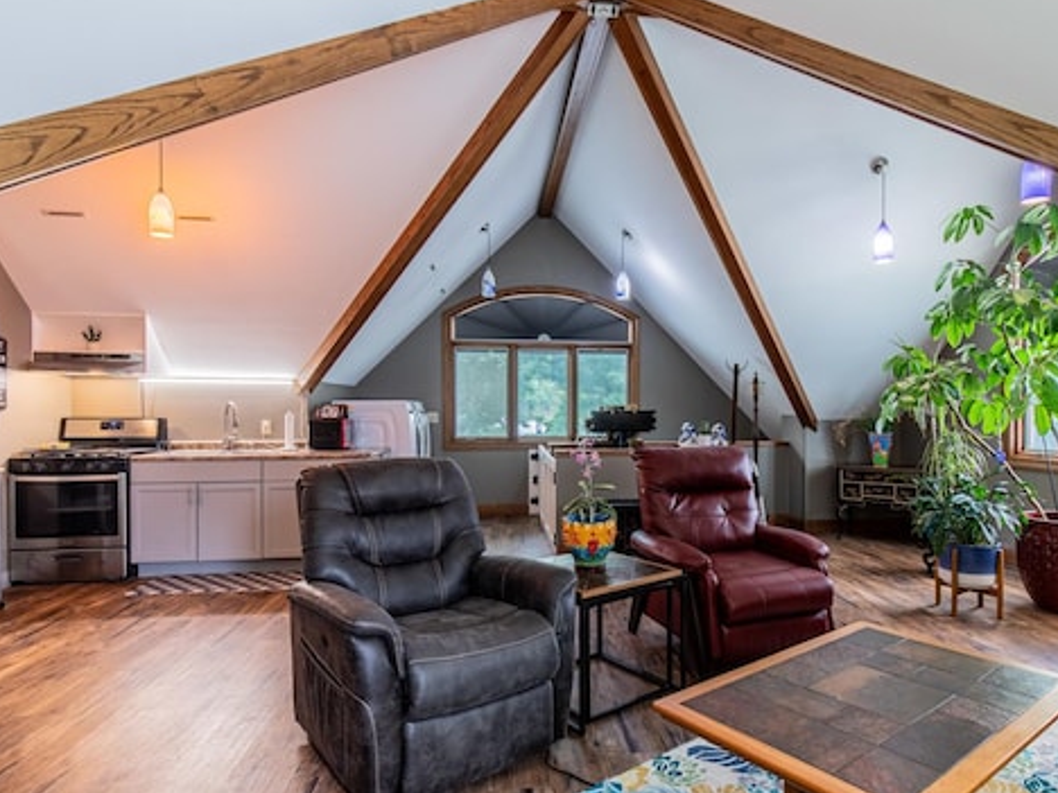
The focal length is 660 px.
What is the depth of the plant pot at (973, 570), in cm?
394.1
